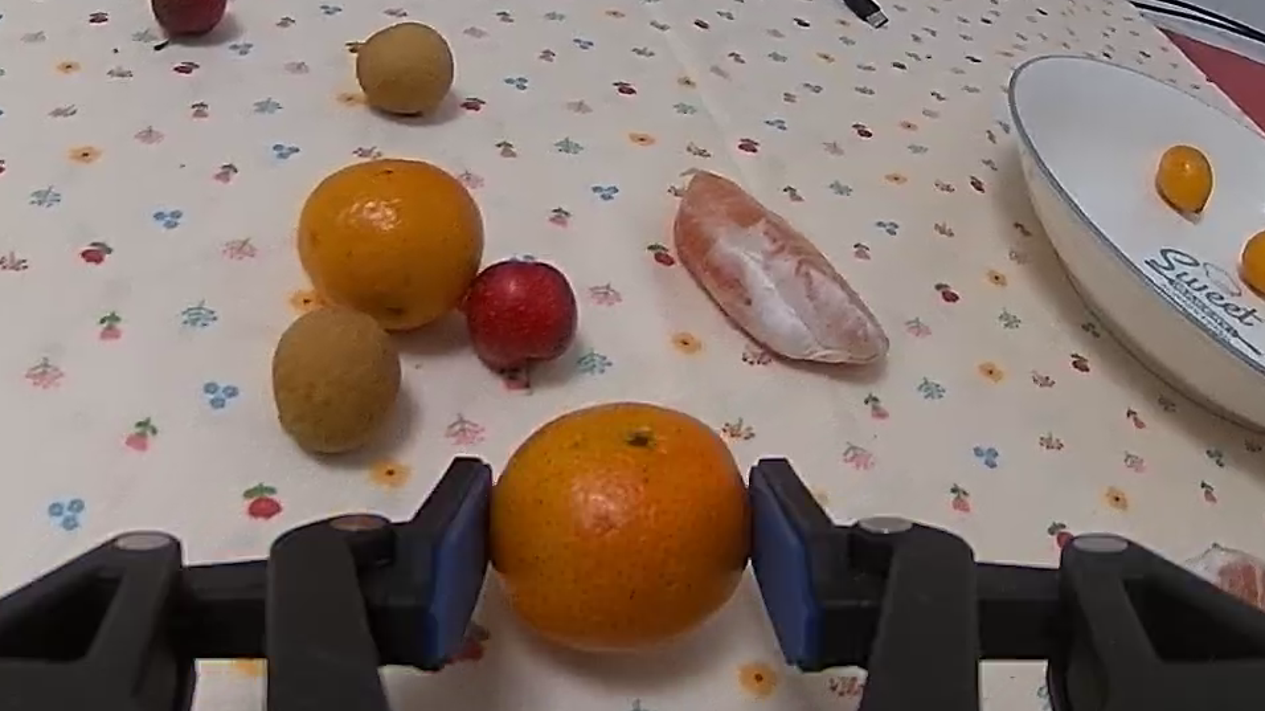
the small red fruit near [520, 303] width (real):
0.9 inches.
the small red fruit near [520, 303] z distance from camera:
7.9 inches.
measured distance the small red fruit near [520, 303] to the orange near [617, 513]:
2.9 inches.
